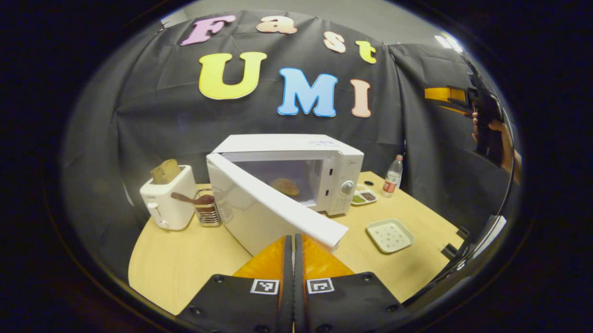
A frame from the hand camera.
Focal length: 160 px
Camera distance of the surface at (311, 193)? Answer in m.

0.576 m

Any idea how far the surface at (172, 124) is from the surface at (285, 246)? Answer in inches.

30.3 in

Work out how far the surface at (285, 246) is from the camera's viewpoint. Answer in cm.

11.7 cm

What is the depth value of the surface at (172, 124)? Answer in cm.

52.9 cm

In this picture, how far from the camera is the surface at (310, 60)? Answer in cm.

68.9 cm

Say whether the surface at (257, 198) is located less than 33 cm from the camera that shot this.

Yes

